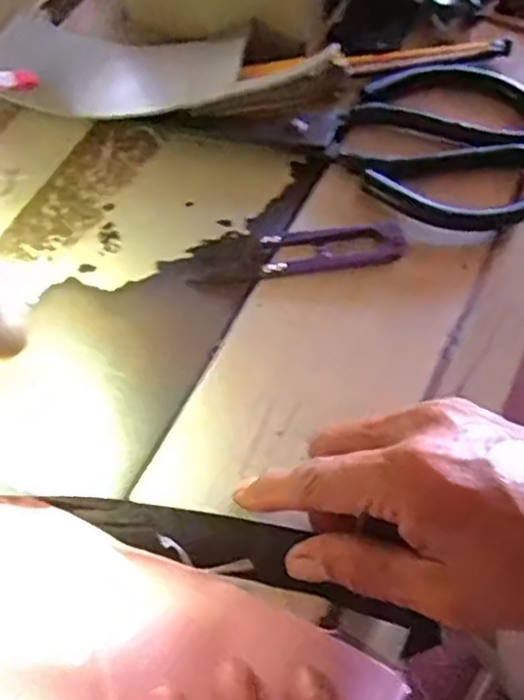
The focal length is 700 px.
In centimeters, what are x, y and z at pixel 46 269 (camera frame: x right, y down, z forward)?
(-10.1, -3.7, 33.6)

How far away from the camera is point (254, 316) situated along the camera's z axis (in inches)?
12.66

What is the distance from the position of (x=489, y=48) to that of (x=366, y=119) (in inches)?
3.56

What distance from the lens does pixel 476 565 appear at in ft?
0.68

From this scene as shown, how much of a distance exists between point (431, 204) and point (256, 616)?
0.674ft

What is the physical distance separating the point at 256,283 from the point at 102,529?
5.11 inches

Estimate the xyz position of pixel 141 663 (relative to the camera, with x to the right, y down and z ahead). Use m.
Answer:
(-0.044, 0.113, 0.248)

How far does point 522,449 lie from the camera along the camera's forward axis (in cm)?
21.7

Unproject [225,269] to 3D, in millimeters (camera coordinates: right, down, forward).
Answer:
(-17, -37, 331)

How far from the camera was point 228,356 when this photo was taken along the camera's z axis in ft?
1.03

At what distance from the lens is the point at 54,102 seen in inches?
14.97

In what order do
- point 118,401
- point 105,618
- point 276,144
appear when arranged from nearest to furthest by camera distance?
point 105,618 → point 118,401 → point 276,144

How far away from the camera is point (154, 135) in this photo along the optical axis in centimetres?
37.2

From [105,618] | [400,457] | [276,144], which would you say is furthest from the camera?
[276,144]

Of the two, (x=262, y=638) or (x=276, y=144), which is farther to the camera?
(x=276, y=144)

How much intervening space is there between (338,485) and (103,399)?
121 mm

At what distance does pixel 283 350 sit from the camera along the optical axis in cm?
31.8

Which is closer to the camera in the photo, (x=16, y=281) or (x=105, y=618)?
(x=105, y=618)

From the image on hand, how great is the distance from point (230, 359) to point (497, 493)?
0.473 ft

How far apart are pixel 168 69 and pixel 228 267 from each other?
0.12m

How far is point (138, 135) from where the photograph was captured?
14.71 inches

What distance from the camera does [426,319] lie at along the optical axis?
0.32m

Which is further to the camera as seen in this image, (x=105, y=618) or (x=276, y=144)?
(x=276, y=144)
